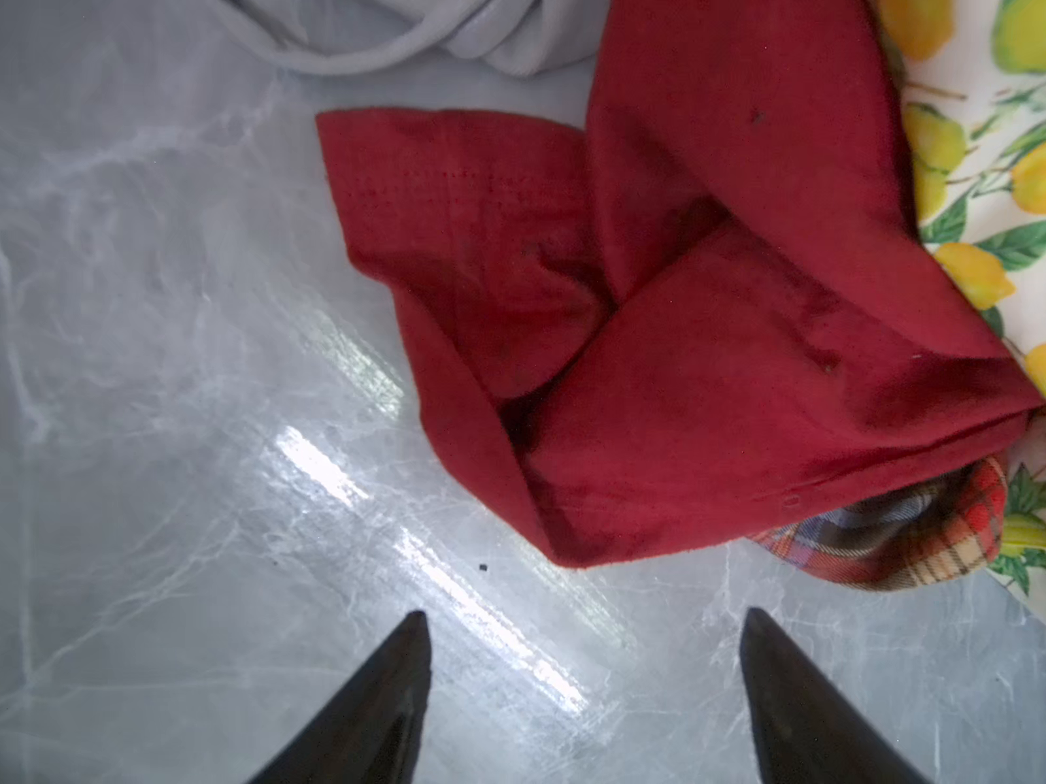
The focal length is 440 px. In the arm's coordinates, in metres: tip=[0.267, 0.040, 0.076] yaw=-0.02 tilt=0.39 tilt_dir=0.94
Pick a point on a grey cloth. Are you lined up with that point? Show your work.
Grey cloth: pixel (412, 34)
Spot straight below the gripper: (555, 547)
Error right in the picture ≈ -0.034 m
Error up in the picture ≈ 0.129 m
Picture right, in the arm's axes = (cos(yaw), sin(yaw)) = (cos(-0.02), sin(-0.02)) = (1.000, -0.020)
Picture up, in the arm's axes = (-sin(yaw), cos(yaw)) = (0.020, 1.000)
Move = error right * picture right + error up * picture up = -0.034 * (1.000, -0.020) + 0.129 * (0.020, 1.000) = (-0.031, 0.130) m
Target = tip + move = (0.267, 0.040) + (-0.031, 0.130) = (0.236, 0.170) m
Distance to move = sqrt((-0.031)^2 + 0.130^2) = 0.134 m
Lined up (within 0.02 m)? 0.134 >= 0.02, so no
